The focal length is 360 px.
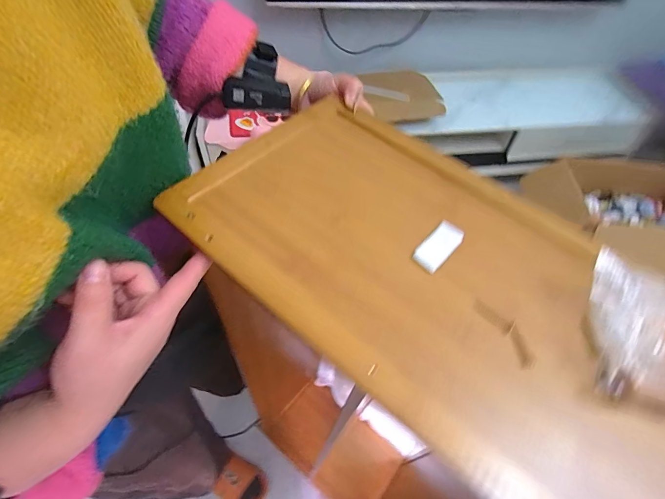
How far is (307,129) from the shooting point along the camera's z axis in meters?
0.359

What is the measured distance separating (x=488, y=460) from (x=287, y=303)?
0.149 meters

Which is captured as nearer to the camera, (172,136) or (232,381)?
(172,136)

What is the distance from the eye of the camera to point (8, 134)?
174 mm

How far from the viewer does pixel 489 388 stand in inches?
8.84

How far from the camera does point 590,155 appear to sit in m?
1.641

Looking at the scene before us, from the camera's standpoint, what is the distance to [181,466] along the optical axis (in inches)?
23.54

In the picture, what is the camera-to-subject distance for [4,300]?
17.2cm

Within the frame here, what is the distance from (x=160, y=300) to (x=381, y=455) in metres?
1.013

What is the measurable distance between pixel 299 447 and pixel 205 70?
1.007 metres

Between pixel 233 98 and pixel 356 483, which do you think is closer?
pixel 233 98

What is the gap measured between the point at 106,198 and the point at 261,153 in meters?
0.132

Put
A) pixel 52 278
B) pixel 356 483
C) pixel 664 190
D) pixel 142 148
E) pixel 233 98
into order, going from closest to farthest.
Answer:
pixel 52 278 → pixel 142 148 → pixel 233 98 → pixel 356 483 → pixel 664 190

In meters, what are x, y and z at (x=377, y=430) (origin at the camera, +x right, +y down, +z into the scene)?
(0.136, 0.547, 1.077)

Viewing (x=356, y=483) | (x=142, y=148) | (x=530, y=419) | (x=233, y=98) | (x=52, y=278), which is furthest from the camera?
(x=356, y=483)

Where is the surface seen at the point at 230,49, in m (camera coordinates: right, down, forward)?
(-0.104, -0.204, 0.365)

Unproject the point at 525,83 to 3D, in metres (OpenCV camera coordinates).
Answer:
(0.869, -0.750, 1.611)

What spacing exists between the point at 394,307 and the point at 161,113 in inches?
8.48

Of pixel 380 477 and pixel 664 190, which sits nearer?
pixel 380 477

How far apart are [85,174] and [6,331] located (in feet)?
0.308

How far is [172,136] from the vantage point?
0.274 metres

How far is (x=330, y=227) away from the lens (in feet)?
0.957

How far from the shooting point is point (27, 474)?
226 mm
